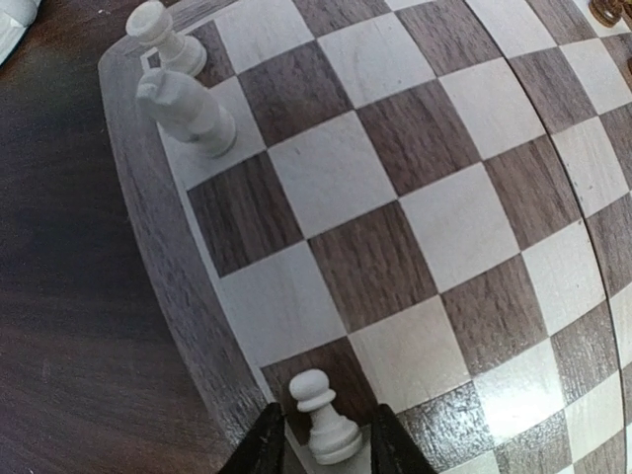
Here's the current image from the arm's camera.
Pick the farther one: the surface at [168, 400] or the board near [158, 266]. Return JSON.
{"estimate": "surface at [168, 400]"}
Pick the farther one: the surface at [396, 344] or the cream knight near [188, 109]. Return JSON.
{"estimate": "surface at [396, 344]"}
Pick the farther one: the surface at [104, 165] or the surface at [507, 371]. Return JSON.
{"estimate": "surface at [104, 165]"}
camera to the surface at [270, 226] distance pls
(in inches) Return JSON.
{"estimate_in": 3.9}
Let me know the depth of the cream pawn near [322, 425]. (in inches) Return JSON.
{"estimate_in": 3.5}
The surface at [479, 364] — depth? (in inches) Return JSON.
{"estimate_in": 3.6}
